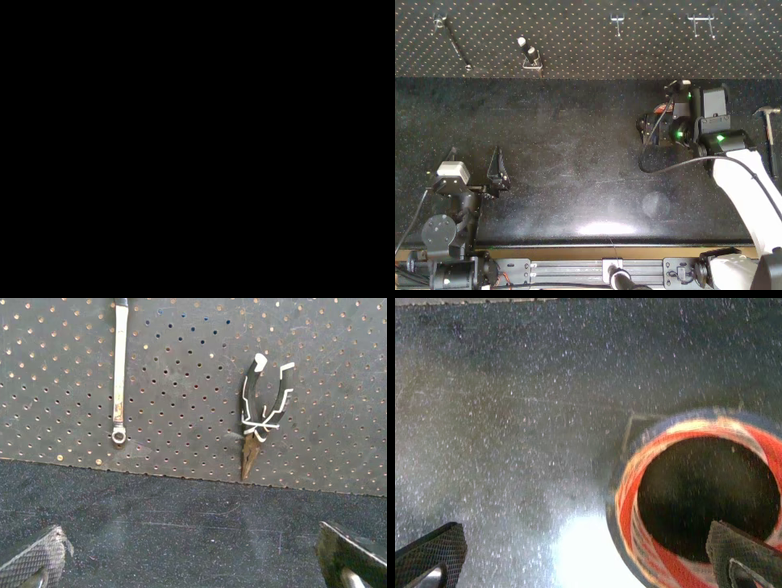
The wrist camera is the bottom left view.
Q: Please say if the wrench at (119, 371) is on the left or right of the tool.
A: From what I can see, left.
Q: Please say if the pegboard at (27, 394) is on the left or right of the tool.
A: From what I can see, left.
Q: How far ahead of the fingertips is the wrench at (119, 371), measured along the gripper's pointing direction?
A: Roughly 244 mm ahead of the tips.
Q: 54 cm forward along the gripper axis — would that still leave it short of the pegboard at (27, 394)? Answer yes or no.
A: No
